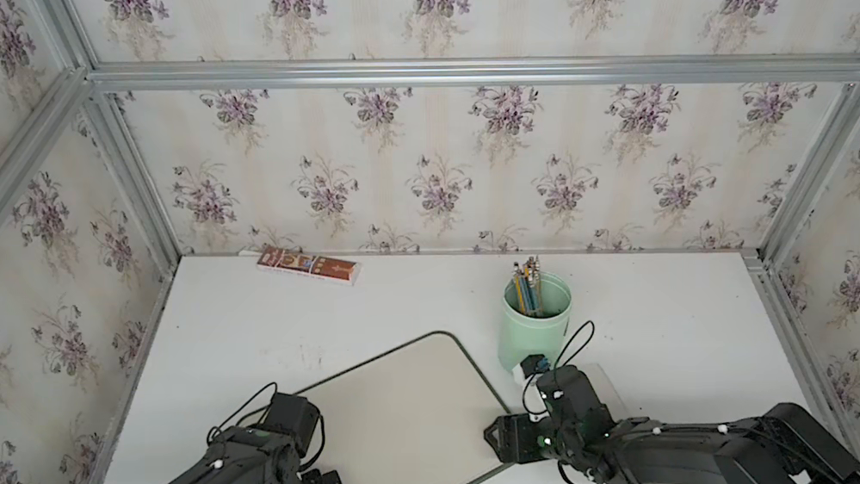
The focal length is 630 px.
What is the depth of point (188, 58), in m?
0.98
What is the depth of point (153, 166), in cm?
113.3
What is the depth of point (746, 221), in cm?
123.1
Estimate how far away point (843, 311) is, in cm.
108.6
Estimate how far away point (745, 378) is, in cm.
104.2
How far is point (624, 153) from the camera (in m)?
1.12
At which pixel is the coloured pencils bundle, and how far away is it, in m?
(527, 279), 0.953 m
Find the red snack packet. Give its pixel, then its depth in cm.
(321, 267), 120.0 cm
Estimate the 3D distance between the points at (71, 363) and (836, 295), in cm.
126.4
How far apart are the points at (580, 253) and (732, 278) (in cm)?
29.1
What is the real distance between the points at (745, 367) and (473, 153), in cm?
59.6
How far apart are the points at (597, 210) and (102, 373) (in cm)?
91.7
